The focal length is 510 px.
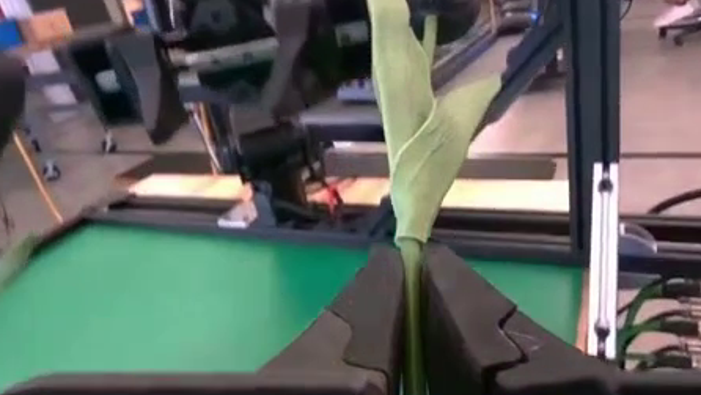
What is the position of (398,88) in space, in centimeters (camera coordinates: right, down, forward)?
(1.3, -2.9, 13.5)

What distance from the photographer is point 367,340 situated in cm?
6.6

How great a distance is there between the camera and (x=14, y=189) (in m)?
3.712

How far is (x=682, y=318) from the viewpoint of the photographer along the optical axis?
466mm

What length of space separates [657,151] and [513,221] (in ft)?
7.205

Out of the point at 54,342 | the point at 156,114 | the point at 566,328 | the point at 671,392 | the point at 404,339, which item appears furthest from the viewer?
the point at 54,342

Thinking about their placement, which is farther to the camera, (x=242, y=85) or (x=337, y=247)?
(x=337, y=247)

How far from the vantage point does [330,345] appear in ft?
0.213

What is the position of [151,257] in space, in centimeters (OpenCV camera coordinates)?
(-25.5, 7.6, 66.0)

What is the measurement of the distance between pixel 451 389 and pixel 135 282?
0.605 m

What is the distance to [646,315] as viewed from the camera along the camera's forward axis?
0.485 meters

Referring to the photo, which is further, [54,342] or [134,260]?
[134,260]

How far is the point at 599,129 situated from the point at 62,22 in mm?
4267

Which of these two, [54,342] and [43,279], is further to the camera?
[43,279]

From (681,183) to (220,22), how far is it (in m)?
2.271

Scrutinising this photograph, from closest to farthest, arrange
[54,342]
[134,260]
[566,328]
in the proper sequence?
[566,328] < [54,342] < [134,260]

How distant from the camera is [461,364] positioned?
0.068 m

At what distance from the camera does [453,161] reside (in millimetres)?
131

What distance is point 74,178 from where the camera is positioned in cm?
368.6

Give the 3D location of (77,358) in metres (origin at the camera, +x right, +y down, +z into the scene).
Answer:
(-0.264, 0.155, 0.500)

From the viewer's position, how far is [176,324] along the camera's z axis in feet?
1.698

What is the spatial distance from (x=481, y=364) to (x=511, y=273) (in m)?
0.448

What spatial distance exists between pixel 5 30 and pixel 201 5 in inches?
162.08
